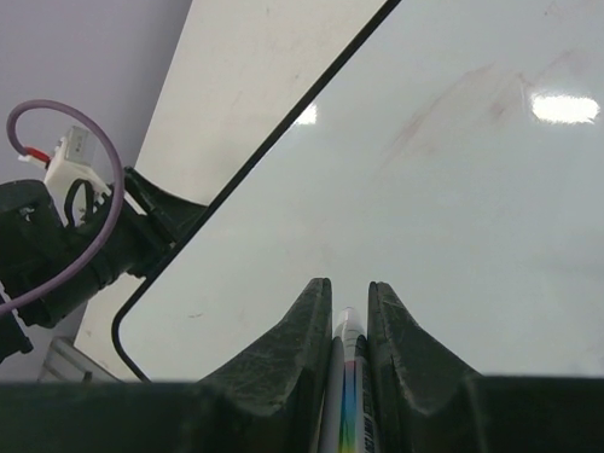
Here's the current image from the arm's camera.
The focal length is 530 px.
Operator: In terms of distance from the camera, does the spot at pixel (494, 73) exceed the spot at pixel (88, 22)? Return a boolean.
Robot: false
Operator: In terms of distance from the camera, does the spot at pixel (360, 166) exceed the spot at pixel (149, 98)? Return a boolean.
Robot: false
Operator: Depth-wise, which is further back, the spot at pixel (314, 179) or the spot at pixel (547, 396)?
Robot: the spot at pixel (314, 179)
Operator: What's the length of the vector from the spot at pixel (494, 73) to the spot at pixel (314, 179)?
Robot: 12.1 cm
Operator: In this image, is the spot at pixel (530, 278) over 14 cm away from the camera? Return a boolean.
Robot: true
